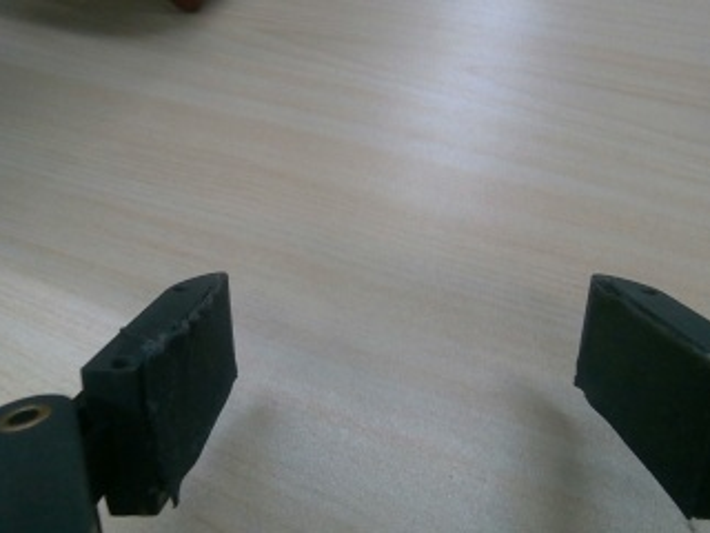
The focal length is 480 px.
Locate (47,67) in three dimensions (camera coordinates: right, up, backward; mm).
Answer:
(-125, 81, -196)

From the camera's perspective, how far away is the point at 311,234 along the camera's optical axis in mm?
142

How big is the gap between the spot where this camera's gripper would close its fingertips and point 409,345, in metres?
0.016

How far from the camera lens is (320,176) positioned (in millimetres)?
157

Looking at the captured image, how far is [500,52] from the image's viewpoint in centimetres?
20.6

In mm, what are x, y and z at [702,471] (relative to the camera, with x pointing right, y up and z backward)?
(47, -28, -64)

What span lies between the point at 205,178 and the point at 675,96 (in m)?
0.182

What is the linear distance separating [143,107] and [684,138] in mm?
199

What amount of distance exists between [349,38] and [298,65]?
30 millimetres

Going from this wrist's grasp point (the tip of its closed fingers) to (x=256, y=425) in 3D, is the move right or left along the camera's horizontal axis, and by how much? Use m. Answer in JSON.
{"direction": "left", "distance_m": 0.032}

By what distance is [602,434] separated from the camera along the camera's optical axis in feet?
0.352

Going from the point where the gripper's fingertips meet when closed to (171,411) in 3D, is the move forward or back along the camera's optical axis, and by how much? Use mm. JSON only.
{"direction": "back", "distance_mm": 46}

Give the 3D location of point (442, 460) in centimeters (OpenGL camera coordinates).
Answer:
(1.9, -4.2, -10.4)

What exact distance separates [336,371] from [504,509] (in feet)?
0.153

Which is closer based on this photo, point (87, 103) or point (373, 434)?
point (373, 434)

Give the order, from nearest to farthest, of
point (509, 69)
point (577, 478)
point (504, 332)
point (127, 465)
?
point (127, 465)
point (577, 478)
point (504, 332)
point (509, 69)

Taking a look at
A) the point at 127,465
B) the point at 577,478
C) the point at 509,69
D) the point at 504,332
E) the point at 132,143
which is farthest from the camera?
the point at 509,69

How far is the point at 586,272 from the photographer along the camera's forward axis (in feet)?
0.443

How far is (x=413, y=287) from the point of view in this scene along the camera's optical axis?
131 millimetres

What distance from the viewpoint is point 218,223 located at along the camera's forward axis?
145 mm

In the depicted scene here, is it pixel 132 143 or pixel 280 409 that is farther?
pixel 132 143

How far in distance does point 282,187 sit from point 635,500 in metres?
0.123

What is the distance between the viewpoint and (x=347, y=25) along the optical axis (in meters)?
0.218

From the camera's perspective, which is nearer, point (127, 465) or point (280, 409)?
point (127, 465)

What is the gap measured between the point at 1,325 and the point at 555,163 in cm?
17.1

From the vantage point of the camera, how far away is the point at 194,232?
0.467ft

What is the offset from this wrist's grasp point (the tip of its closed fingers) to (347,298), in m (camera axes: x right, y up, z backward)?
(-0.012, -0.002, -0.017)
